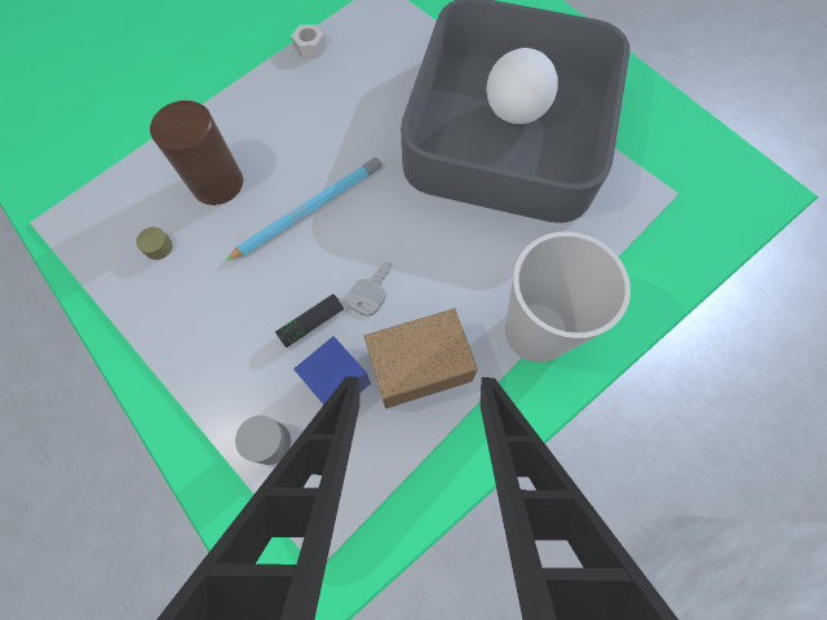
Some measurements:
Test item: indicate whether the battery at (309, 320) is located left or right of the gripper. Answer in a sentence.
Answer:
In the photo, the battery at (309, 320) is found to the left of the gripper.
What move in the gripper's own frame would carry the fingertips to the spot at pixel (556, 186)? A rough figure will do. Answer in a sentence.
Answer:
From the current fingertip position, the spot at pixel (556, 186) is reached by moving 4 inches to the right, 1 inch up and 10 inches forward.
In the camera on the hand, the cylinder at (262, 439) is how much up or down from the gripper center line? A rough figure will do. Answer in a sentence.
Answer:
According to the wrist camera, the cylinder at (262, 439) sits relative to the claw's center line at 5 inches down.
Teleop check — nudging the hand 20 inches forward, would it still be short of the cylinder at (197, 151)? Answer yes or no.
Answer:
No.
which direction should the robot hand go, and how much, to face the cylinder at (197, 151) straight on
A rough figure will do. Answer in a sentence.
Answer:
Lining the jaws up with the cylinder at (197, 151) requires a translation of 6 inches to the left and 2 inches up.
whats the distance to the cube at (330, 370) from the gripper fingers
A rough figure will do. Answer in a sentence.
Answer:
The distance separating the cube at (330, 370) from the fingertips is 8 inches.
